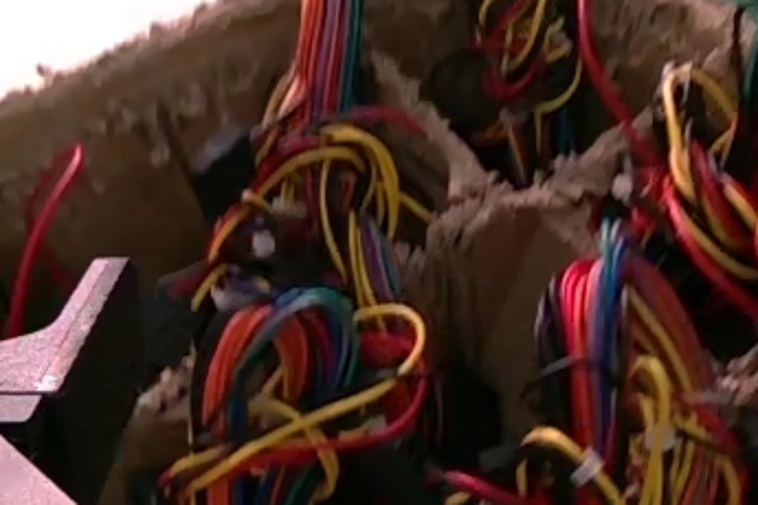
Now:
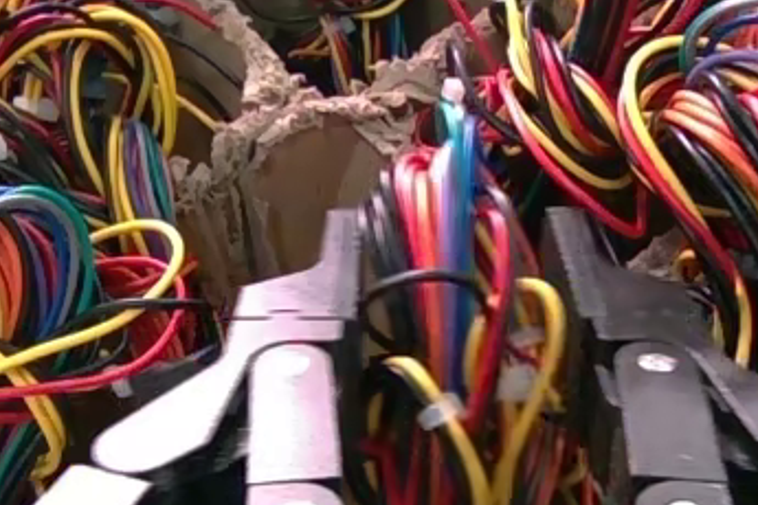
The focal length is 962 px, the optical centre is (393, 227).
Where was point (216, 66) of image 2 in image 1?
[418, 159]
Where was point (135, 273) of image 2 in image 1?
[386, 350]
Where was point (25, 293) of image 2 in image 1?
[309, 367]
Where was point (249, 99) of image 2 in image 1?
[454, 195]
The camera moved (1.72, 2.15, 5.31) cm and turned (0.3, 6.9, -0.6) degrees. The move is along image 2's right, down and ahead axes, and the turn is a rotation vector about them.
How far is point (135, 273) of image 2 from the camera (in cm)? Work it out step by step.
Same point in image 1: (386, 350)
Lens distortion: small
Without the rotation = (386, 350) rotated by (-0.3, -6.9, 0.6) degrees = (268, 355)
Shift in x = 268 − 135 = 133 px
Pixels from centre = 268 − 393 = -125 px
Depth = (focal length × move right − pixels from centre × move ahead) / shift = (962 × 1.72 − (-125) × 5.31) / 133 = (1654.64 − (-663.75)) / 133 = 2318.39 / 133 = 17.4 cm
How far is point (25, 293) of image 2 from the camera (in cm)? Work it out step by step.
Same point in image 1: (309, 367)
Lens distortion: small
Without the rotation = (309, 367) rotated by (-0.3, -6.9, 0.6) degrees = (189, 373)
Shift in x = 189 − 25 = 164 px
Pixels from centre = 189 − 393 = -204 px
Depth = (focal length × move right − pixels from centre × move ahead) / shift = (962 × 1.72 − (-204) × 5.31) / 164 = (1654.64 − (-1083.24)) / 164 = 2737.88 / 164 = 16.7 cm
